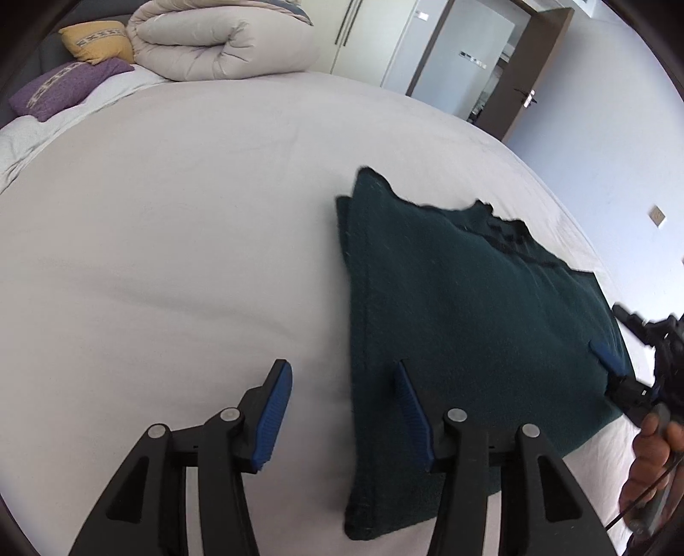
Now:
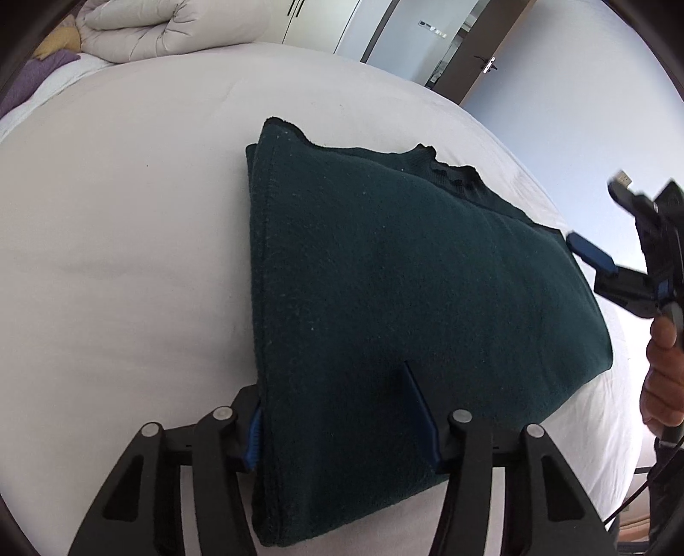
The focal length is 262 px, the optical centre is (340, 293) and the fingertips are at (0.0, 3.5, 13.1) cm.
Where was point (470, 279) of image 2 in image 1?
[520, 330]
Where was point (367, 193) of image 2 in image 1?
[440, 249]
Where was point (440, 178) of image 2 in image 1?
[496, 233]
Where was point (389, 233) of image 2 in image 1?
[458, 288]
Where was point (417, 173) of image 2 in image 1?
[477, 230]
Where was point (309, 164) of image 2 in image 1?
[396, 217]
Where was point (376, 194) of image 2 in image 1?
[447, 250]
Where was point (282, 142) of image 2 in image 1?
[375, 192]
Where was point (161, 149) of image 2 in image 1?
[246, 188]
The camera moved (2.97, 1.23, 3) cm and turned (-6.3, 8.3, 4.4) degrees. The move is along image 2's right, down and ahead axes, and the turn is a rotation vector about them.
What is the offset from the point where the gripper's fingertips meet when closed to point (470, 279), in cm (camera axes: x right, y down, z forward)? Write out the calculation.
Match in image 1: (520, 330)
Lens distortion: too large to triangulate
Depth by eye ≈ 16.3 cm
Right of the camera ≈ 8.9 cm
Down from the camera ≈ -1.0 cm
Offset = (right, down, depth) - fingertips = (8.9, -1.0, 16.3) - (0.0, 3.5, 13.1) = (8.9, -4.5, 3.2) cm
Between the fingers? no
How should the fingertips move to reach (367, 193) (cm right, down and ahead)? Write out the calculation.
Match in image 1: (440, 249)
Lens distortion: too large to triangulate
Depth by eye ≈ 16.5 cm
Right of the camera ≈ 1.8 cm
Down from the camera ≈ -6.7 cm
Offset = (right, down, depth) - fingertips = (1.8, -6.7, 16.5) - (0.0, 3.5, 13.1) = (1.8, -10.2, 3.4) cm
Between the fingers? no
